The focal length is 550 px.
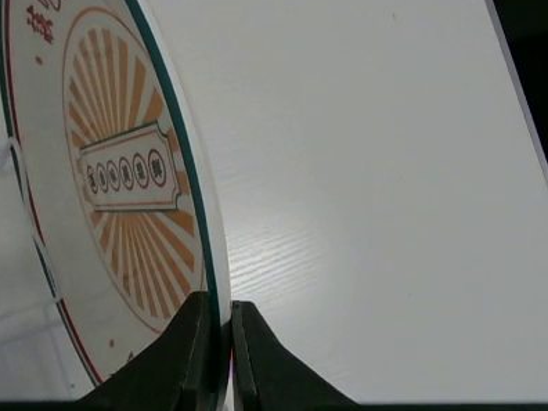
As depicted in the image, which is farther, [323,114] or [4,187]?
[323,114]

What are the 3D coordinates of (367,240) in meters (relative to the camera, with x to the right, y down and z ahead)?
(0.069, 0.026, 0.410)

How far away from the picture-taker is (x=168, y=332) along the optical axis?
0.112 meters

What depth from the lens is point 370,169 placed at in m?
0.422

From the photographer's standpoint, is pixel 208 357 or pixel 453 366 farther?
pixel 453 366

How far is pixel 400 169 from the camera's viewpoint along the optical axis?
43.2 centimetres

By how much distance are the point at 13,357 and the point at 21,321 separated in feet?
0.072

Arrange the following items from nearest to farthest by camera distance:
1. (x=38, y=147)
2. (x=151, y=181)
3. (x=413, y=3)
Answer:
(x=151, y=181) → (x=38, y=147) → (x=413, y=3)

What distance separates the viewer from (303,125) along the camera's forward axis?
1.345 ft

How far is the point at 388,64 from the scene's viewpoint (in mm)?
446

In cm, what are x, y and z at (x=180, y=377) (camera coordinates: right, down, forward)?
(-1.6, 2.9, 8.9)

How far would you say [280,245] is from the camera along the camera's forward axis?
38.5cm

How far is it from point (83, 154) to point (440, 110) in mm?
329

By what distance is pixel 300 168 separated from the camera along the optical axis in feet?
1.320

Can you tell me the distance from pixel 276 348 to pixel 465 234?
0.368m

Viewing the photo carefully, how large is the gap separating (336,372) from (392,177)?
15.3cm

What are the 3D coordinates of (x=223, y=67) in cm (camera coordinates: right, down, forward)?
(-3.7, -9.9, 39.6)

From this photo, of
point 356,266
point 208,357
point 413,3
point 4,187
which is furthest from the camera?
point 413,3

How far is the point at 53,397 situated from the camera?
0.314 metres

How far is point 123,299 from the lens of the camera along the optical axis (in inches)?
8.28

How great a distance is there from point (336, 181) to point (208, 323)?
0.969 feet

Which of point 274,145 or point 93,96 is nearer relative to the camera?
point 93,96

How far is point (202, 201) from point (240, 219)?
9.83 inches
